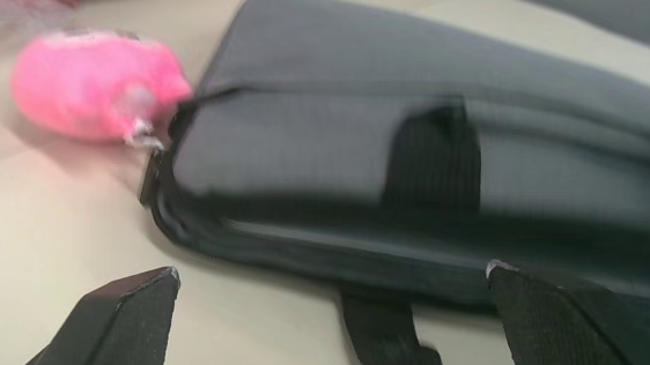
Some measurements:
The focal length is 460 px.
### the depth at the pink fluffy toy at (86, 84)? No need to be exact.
Around 9in.

